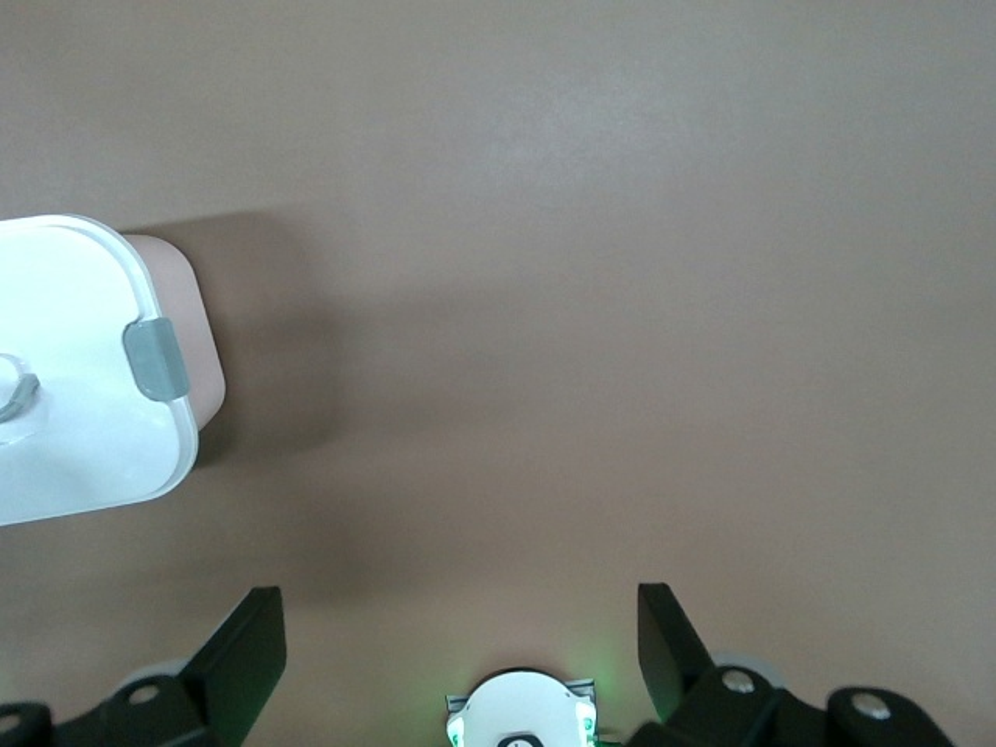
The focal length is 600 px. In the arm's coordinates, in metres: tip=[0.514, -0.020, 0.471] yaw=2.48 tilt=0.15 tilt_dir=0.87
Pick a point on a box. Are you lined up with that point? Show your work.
Box: pixel (78, 389)
Going straight down, the gripper lands at: (488, 315)
Offset right in the picture: about -0.323 m
Offset up in the picture: about -0.030 m
Picture right, in the arm's axes = (cos(yaw), sin(yaw)) = (cos(2.48), sin(2.48)) = (-0.789, 0.614)
Picture up, in the arm's axes = (-sin(yaw), cos(yaw)) = (-0.614, -0.789)
Move = offset right * picture right + offset up * picture up = -0.323 * (-0.789, 0.614) + (-0.030) * (-0.614, -0.789) = (0.273, -0.175) m
Target = tip + move = (0.514, -0.020) + (0.273, -0.175) = (0.787, -0.195) m
Distance to move = sqrt(0.273^2 + (-0.175)^2) = 0.324 m
Lined up (within 0.02 m)? 0.324 >= 0.02, so no
